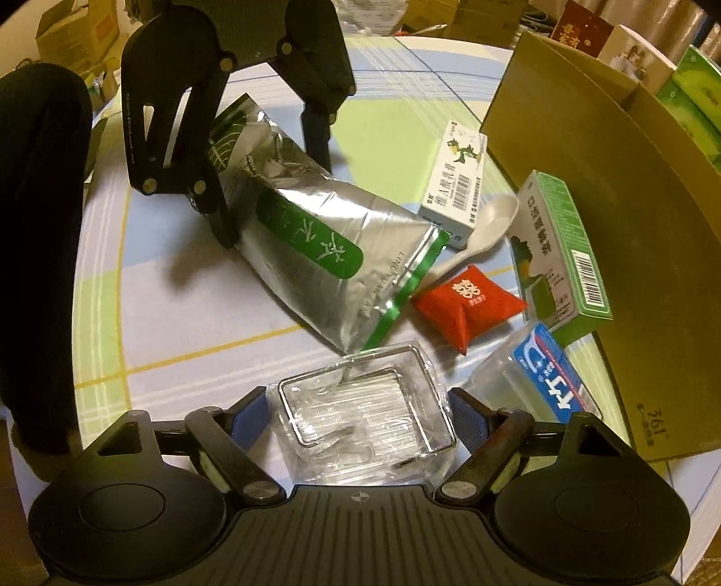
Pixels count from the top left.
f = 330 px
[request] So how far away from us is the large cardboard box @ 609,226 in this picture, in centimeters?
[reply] 17.9 cm.
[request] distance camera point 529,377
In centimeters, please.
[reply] Approximately 14.3 cm.
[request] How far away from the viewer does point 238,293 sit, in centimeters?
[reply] 19.0 cm, roughly.
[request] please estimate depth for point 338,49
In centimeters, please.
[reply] It's 14.3 cm away.
